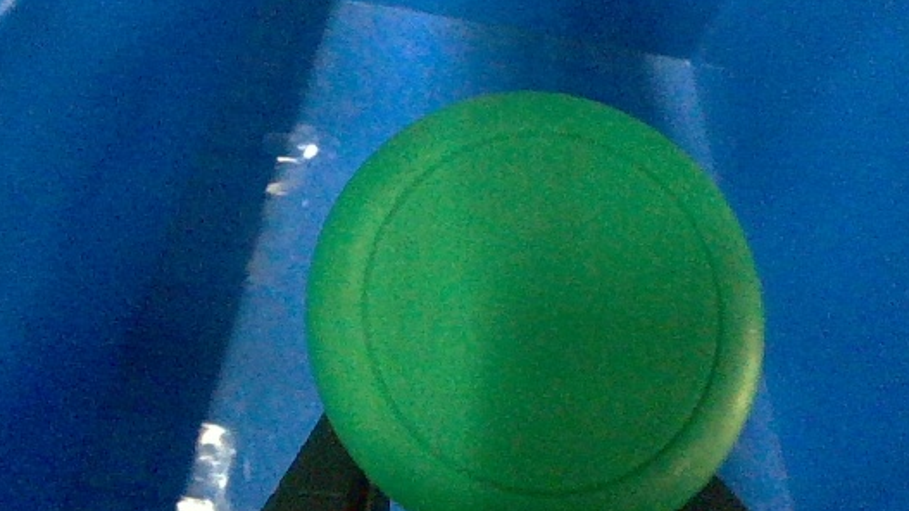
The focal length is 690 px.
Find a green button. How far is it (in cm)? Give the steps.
Position in the image: (533, 318)
Opposite edges: (308, 310), (764, 334)
Size in pixels = √((764 - 308)² + (334 - 310)²) = 457 px
True size ≈ 4.3 cm
Depth = focal length × true size / size in pixels = 690 × 4.3 / 457 = 6.5 cm
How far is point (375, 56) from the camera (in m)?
0.454
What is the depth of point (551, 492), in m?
0.061
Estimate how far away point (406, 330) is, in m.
0.064
